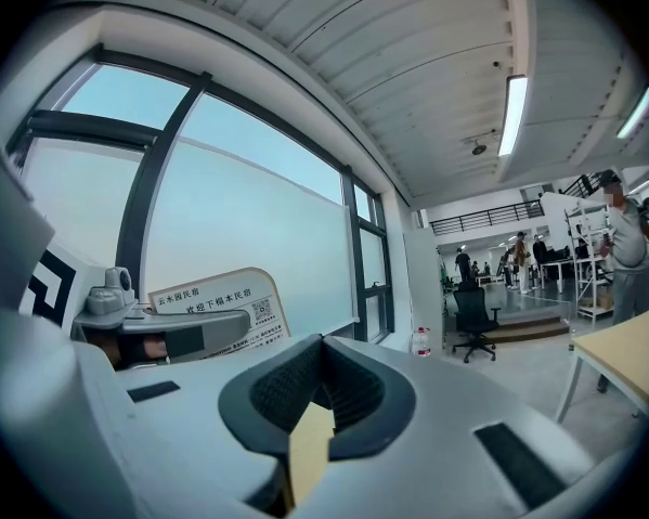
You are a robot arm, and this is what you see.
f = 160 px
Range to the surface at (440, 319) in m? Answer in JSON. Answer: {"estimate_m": 1.77}
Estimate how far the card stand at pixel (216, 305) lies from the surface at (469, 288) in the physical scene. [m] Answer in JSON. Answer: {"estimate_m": 3.11}
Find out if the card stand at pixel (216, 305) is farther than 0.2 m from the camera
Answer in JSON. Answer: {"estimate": false}
